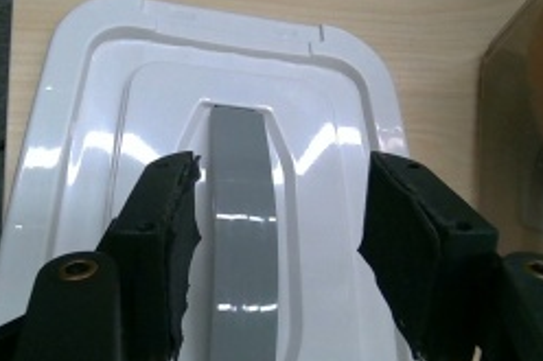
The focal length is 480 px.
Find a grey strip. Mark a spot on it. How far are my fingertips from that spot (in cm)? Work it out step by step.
Where the fingertips would meet: at (283, 200), depth ≈ 11.4 cm
Grey strip: at (244, 316), depth ≈ 17.0 cm
Ahead = object depth - fingertip depth = 17.0 - 11.4 = 5.6 cm
Right of the fingertips ≈ -0.9 cm
Down from the fingertips ≈ 4.5 cm
Straight-line distance = √(ahead² + right² + down²) = √(5.6² + (-0.9)² + 4.5²) = 7.2 cm
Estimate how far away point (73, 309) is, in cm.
6.2
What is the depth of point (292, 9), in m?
0.27
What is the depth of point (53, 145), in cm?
19.4
